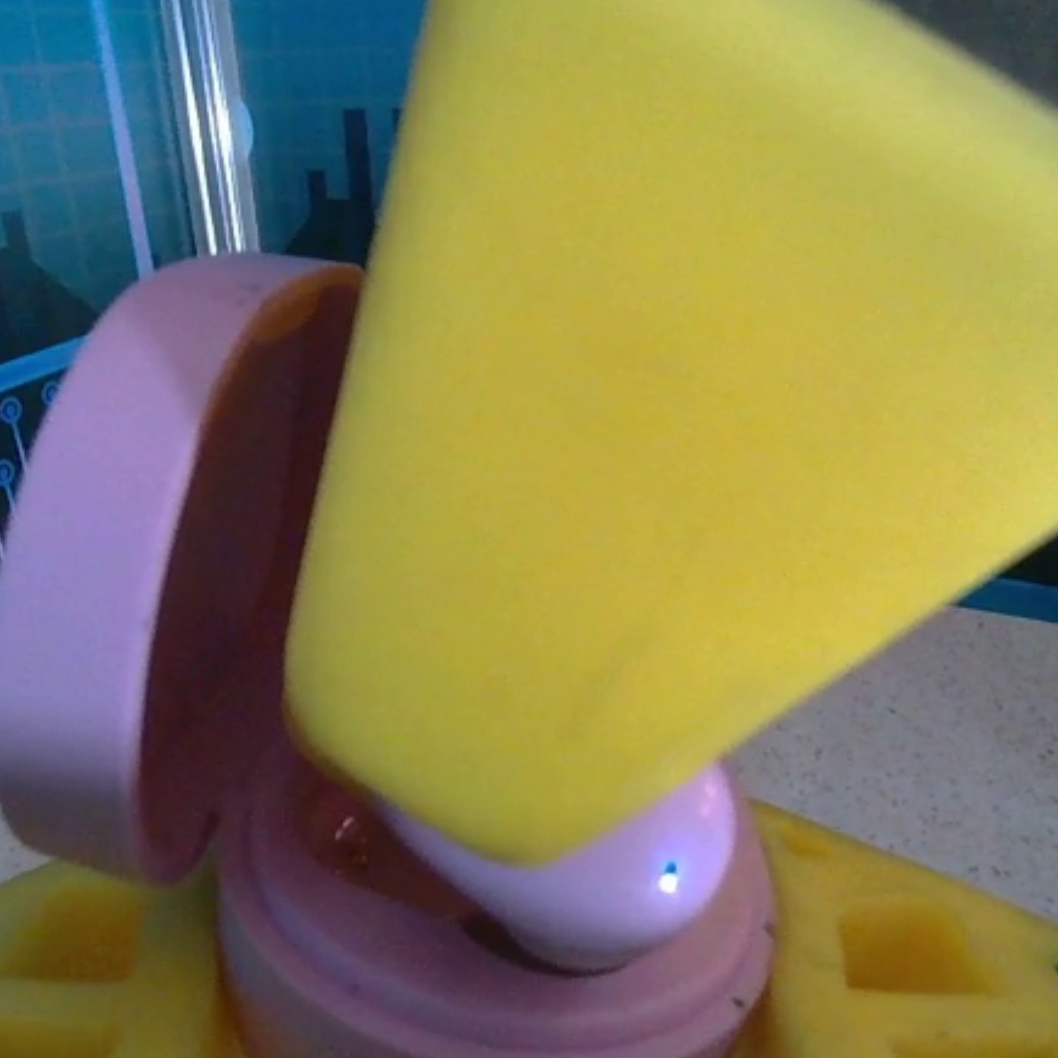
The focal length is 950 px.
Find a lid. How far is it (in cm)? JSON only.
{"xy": [166, 499], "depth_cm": 4.4}
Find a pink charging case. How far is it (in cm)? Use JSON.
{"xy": [397, 1015], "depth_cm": 5.2}
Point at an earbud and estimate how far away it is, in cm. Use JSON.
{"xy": [653, 881], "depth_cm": 4.8}
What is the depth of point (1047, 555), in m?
0.63
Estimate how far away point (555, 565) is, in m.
0.04
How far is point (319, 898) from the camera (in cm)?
5.7
